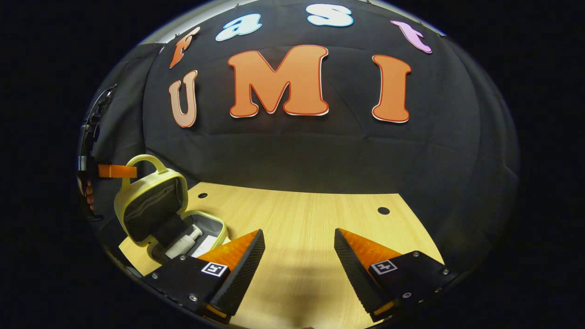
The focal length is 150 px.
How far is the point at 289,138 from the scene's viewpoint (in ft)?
1.73

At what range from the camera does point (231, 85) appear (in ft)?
1.48

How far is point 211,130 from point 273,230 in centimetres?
51.5

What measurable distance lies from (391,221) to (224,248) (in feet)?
1.77

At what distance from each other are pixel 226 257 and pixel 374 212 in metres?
0.55

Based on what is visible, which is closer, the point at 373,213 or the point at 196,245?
the point at 196,245

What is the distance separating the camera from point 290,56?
373 mm

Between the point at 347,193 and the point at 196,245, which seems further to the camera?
the point at 347,193

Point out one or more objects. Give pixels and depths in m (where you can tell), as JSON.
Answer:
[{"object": "light wooden table", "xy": [312, 219], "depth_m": 0.482}, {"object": "white pump bottle", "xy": [182, 246]}, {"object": "pale yellow suitcase", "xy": [135, 191]}, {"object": "handle", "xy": [159, 165]}, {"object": "white tube", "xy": [204, 246], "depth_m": 0.339}]

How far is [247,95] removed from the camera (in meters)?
0.46

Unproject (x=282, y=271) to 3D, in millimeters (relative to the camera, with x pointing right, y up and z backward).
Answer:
(-28, -303, -280)

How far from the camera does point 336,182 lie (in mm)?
592

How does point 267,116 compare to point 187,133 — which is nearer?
point 267,116

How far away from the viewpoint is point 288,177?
24.43 inches

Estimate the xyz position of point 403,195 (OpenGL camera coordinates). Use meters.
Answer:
(0.535, -0.168, -0.557)

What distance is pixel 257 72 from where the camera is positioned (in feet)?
1.36

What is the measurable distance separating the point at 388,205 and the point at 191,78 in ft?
3.46

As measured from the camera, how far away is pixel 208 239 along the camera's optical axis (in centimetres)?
37.2
